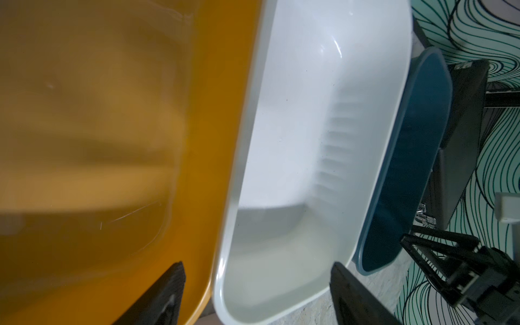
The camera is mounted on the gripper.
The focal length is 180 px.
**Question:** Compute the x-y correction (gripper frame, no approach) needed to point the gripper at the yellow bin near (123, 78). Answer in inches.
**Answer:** Shift 3.1 inches left and 3.3 inches up.

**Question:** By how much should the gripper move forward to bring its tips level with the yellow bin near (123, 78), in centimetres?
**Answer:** The yellow bin near (123, 78) is 5.7 centimetres ahead.

